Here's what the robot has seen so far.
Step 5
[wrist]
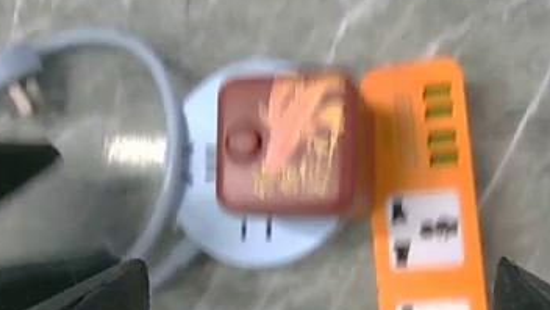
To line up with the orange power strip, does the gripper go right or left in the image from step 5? right
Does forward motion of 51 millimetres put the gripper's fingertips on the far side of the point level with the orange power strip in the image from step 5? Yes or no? No.
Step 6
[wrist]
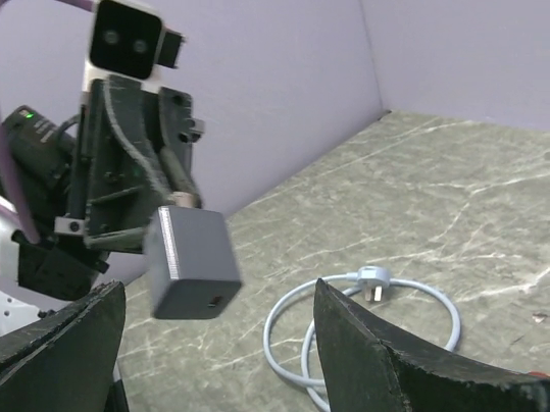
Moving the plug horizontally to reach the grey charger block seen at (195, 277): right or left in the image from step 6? left
